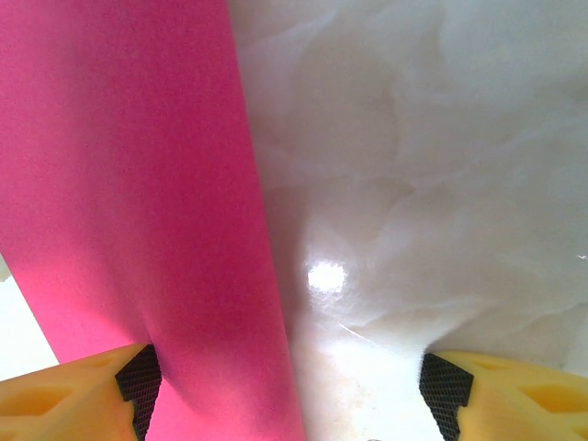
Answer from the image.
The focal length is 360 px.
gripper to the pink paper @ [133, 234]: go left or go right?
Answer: left
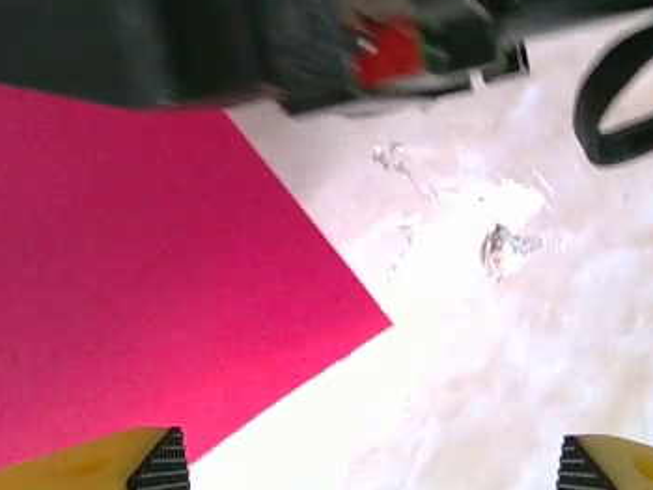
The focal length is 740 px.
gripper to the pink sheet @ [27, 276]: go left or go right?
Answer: left
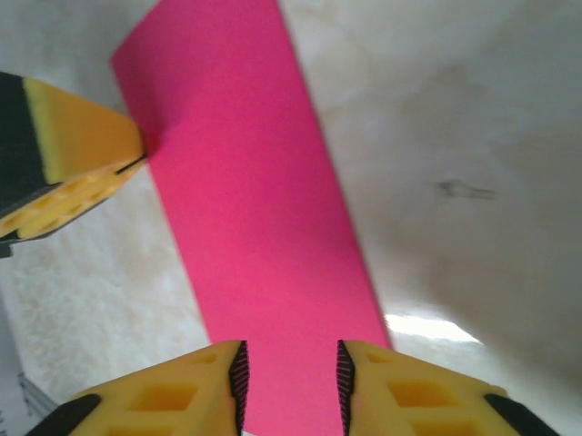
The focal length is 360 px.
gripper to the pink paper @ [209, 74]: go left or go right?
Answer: left
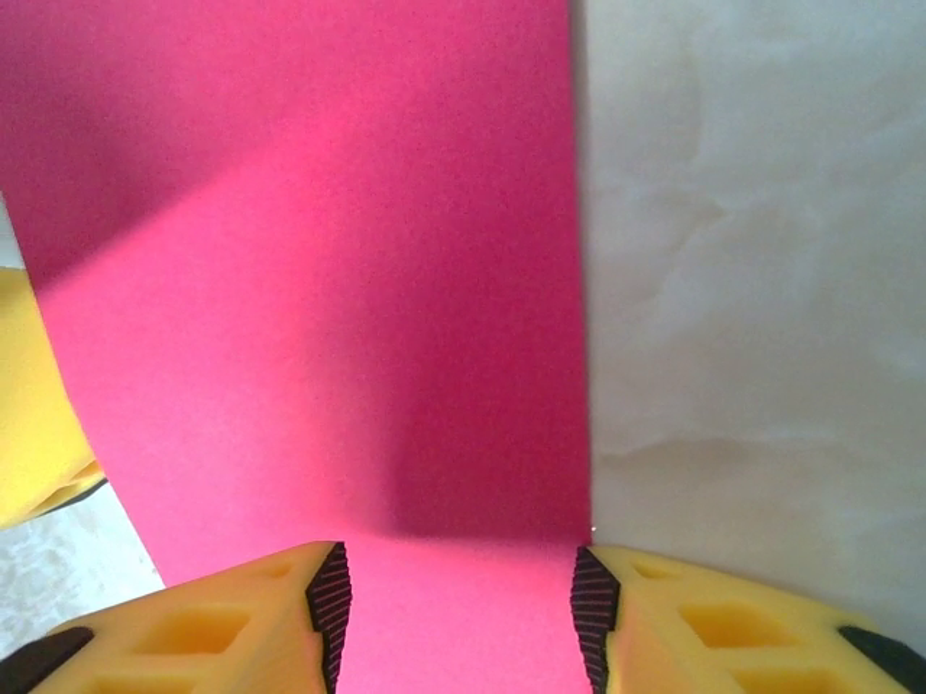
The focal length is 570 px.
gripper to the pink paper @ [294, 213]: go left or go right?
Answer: left
